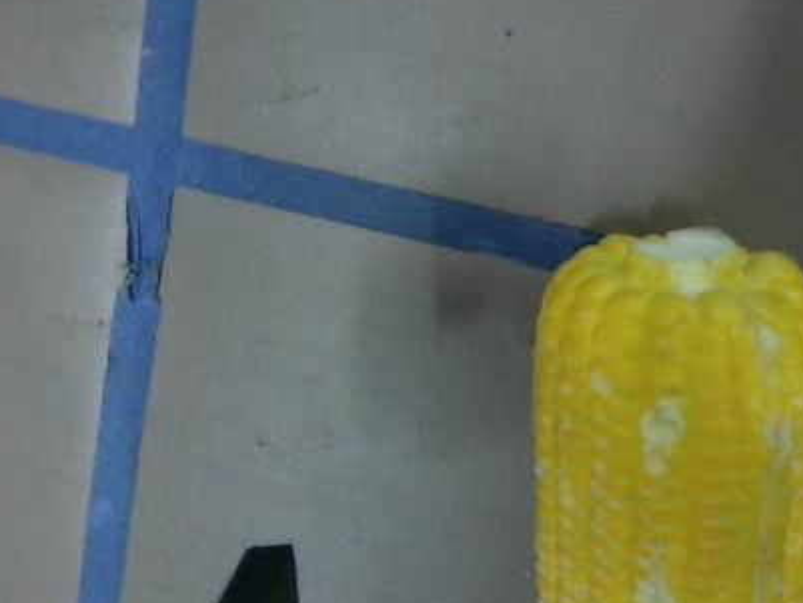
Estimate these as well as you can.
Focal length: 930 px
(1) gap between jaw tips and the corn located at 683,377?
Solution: Estimated at 44 millimetres.
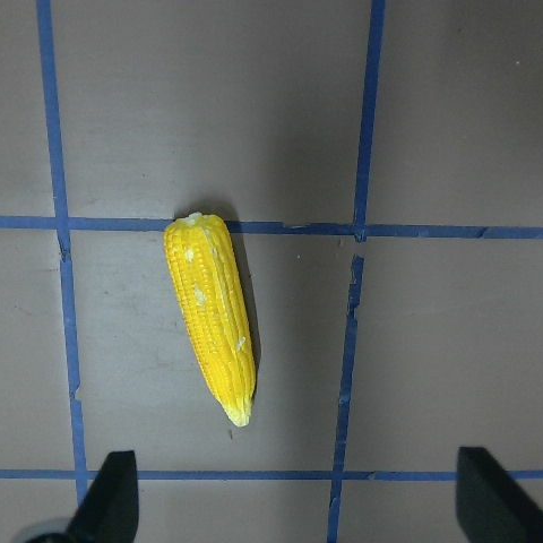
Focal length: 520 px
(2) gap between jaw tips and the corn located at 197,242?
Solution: Estimated at 232 millimetres.
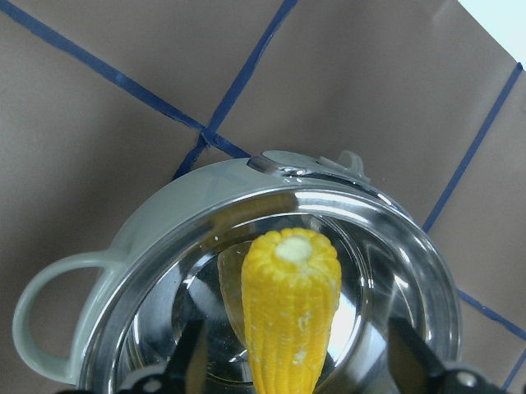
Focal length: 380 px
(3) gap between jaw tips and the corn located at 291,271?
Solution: Estimated at 73 millimetres.
